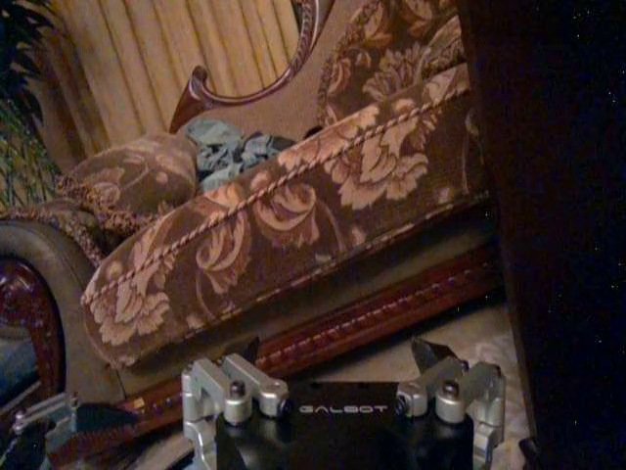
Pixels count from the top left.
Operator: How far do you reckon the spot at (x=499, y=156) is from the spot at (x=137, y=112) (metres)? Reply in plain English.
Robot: Somewhere around 2.557 m.
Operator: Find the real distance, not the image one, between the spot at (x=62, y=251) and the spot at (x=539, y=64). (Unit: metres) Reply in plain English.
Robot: 1.006 m or so.
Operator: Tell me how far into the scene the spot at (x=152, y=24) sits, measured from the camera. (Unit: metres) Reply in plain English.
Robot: Around 2.183 m.
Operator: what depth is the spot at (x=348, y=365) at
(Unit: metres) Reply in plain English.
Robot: 0.891 m from the camera.
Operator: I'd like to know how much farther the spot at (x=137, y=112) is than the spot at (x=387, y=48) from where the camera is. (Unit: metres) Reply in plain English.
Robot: Something like 1.093 m.
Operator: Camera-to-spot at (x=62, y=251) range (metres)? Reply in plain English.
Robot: Somewhere near 0.800 m.
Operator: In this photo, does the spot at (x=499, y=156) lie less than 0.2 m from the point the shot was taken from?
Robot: No.
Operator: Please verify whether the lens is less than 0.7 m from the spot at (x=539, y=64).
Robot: Yes.
